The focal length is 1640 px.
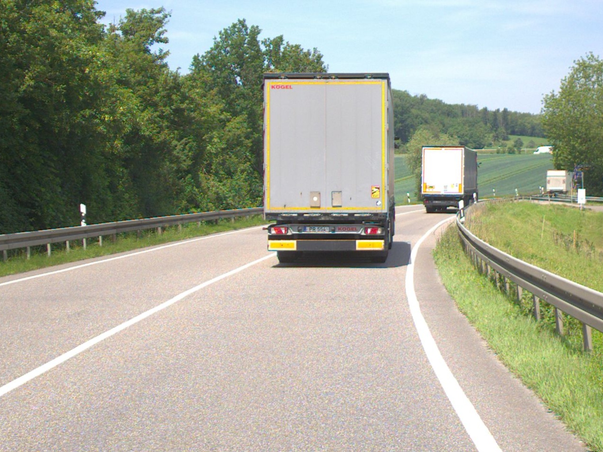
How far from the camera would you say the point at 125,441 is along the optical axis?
404 inches

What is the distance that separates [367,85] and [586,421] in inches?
879

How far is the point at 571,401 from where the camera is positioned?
11.5 meters

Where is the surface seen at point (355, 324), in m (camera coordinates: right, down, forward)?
(0.62, 1.13, 18.93)

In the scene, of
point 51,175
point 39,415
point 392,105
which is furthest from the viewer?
point 51,175

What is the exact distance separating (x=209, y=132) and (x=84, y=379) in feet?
203

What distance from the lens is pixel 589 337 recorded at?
15378 mm

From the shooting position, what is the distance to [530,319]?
1740cm

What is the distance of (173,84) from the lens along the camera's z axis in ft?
205

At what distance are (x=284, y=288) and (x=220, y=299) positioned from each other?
2486 millimetres

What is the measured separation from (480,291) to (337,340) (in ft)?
18.5

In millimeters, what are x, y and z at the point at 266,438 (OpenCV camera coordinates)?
(-222, 1328, 10311)

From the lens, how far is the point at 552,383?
12672 mm

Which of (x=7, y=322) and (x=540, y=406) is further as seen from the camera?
(x=7, y=322)

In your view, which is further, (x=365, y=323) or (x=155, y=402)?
(x=365, y=323)

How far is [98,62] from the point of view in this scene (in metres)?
46.5

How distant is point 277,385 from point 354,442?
318 centimetres

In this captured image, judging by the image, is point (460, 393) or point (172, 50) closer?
point (460, 393)

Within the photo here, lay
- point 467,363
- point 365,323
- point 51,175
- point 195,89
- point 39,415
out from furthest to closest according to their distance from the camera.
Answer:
point 195,89, point 51,175, point 365,323, point 467,363, point 39,415

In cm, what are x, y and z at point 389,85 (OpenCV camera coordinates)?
(173, -276, 3249)

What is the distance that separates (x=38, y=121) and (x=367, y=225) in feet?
53.8

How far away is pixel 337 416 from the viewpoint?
11.3 m

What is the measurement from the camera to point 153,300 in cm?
2316
